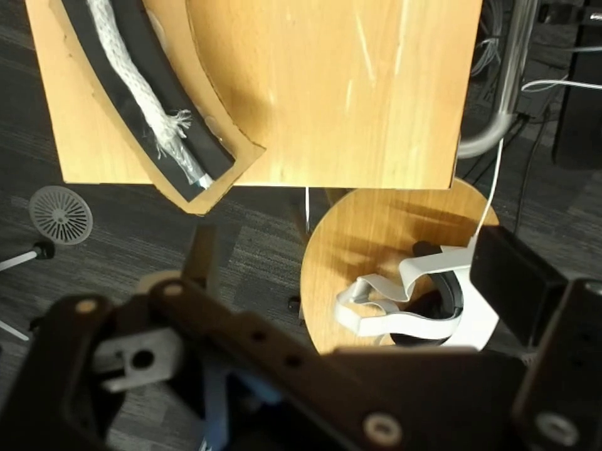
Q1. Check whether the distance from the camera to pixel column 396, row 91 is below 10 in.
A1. nope

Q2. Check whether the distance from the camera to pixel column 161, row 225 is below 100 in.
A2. yep

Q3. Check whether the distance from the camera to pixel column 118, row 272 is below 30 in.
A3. nope

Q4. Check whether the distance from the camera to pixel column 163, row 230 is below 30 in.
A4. nope

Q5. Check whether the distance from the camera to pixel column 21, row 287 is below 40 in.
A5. nope

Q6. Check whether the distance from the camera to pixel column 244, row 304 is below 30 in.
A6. nope

